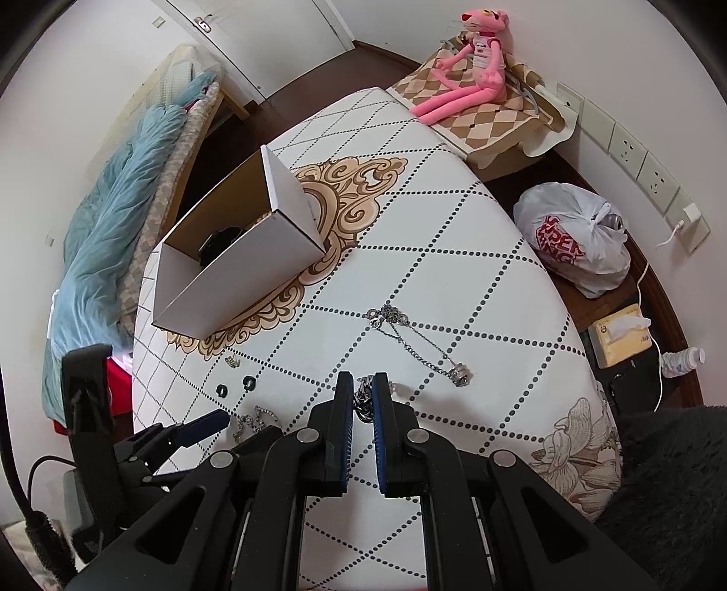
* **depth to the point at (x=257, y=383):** 23 cm
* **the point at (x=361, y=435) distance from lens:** 18 cm
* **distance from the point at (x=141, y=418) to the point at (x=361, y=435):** 37 cm
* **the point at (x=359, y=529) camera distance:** 15 cm
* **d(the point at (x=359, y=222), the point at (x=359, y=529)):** 25 cm
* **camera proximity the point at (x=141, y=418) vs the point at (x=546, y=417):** the point at (x=546, y=417)
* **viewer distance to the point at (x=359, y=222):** 24 cm
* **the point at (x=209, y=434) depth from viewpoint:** 20 cm
